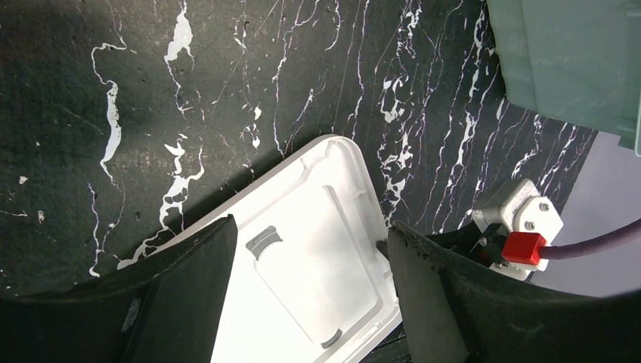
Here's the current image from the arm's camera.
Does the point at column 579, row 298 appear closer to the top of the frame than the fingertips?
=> no
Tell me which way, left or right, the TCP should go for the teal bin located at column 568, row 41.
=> right
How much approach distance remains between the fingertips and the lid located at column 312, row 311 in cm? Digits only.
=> 3.6
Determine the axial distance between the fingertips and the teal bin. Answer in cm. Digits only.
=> 18.3
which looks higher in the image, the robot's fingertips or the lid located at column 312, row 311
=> the robot's fingertips
